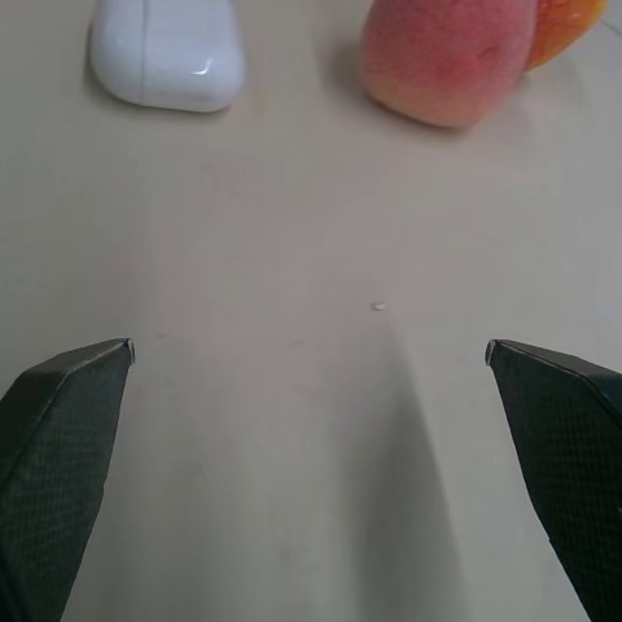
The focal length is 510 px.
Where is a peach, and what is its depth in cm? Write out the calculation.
Pixel: (446, 58)
Edges: (360, 64), (525, 64)
Size in pixels = 525 - 360 = 165 px
Physical size ≈ 5.6 cm
Depth = focal length · physical size / size in pixels = 510 · 5.6 / 165 = 17.3 cm
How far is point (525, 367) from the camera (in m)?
0.089
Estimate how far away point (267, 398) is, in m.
0.122
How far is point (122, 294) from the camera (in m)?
0.130
